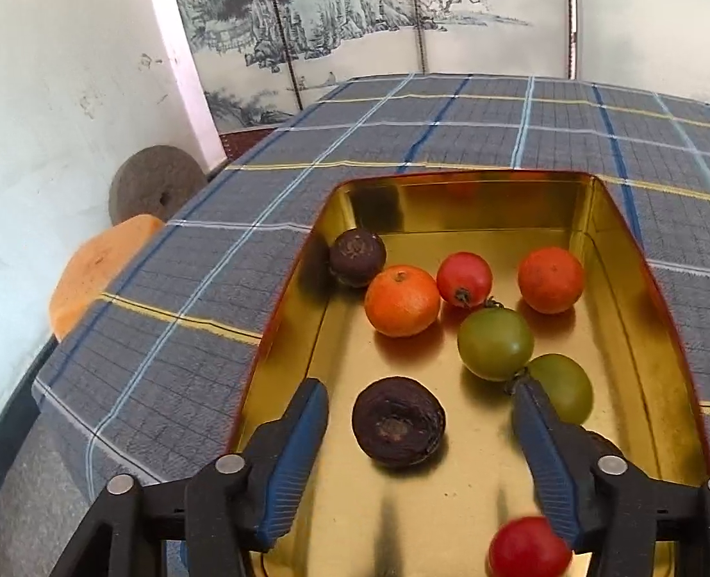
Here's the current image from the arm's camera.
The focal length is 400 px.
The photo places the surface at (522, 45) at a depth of 0.793 meters.
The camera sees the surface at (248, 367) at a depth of 0.230 meters.
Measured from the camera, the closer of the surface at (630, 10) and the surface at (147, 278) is the surface at (147, 278).
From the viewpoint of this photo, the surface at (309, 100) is 1.342 meters away.
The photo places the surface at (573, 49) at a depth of 0.689 meters.
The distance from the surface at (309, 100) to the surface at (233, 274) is 1.248 meters.
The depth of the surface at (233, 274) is 0.298 meters.
